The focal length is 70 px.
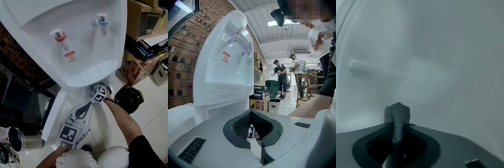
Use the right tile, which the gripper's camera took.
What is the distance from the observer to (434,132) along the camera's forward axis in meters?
0.068

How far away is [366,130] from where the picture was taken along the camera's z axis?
0.165 ft

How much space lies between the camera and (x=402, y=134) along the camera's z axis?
81mm

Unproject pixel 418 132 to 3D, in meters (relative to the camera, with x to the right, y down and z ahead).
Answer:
(0.001, 0.052, 0.068)

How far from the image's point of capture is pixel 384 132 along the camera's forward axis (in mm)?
62

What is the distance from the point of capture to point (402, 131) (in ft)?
0.274

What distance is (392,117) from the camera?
0.294 feet

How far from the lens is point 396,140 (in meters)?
0.075

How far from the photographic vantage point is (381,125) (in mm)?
70

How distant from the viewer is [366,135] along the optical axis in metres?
0.043
